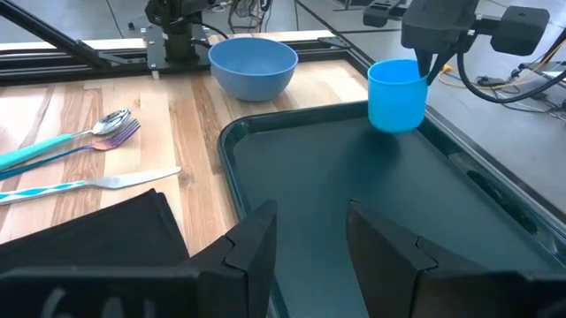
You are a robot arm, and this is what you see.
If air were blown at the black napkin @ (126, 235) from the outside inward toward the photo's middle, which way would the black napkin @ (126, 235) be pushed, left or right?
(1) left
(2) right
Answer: 2
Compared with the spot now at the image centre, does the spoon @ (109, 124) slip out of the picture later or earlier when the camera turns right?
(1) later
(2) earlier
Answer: 2
